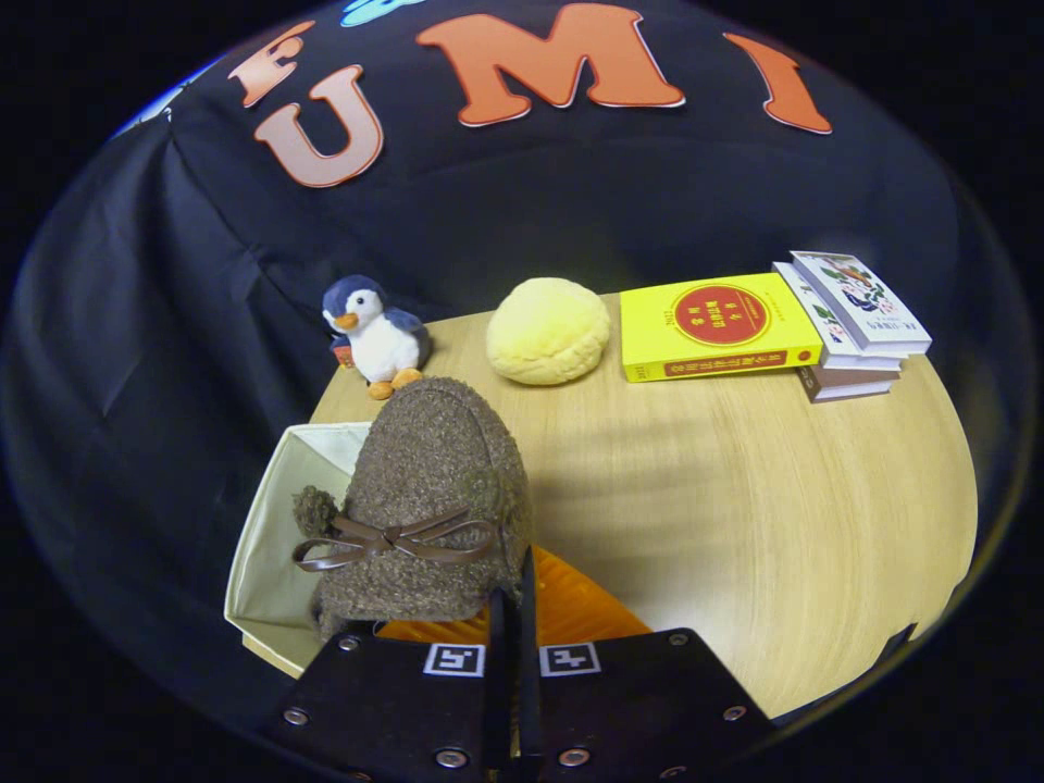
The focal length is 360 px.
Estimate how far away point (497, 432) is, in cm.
15.6
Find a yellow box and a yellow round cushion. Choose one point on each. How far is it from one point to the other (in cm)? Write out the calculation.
Yellow box: pixel (724, 324), depth: about 38.6 cm
Yellow round cushion: pixel (550, 322), depth: about 40.2 cm
Offset across the image: about 22.3 cm
Depth offset = 40.2 - 38.6 = 1.6 cm
Distance = sqrt(offset across the image^2 + depth offset^2) = sqrt(22.3^2 + 1.6^2) = 22.4 cm
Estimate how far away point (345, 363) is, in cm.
56.0
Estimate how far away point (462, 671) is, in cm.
5.7
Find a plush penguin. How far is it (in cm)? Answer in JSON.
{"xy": [386, 333], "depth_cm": 50.1}
